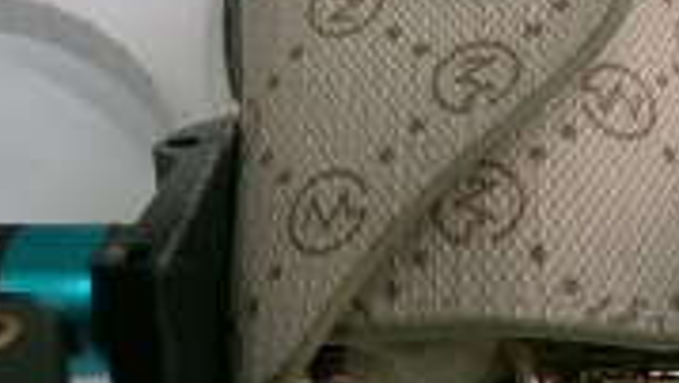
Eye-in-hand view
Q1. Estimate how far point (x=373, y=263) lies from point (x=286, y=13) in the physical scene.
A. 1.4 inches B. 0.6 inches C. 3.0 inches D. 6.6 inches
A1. A

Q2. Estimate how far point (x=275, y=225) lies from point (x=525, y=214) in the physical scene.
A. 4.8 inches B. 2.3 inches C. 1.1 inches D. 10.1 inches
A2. C

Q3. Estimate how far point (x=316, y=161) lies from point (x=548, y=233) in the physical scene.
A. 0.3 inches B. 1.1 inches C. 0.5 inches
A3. B

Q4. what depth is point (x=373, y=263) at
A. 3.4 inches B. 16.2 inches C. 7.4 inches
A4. A

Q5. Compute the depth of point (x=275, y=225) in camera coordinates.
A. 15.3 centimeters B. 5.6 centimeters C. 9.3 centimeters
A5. C

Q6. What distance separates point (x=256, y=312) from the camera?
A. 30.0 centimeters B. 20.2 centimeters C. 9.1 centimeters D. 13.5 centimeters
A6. C

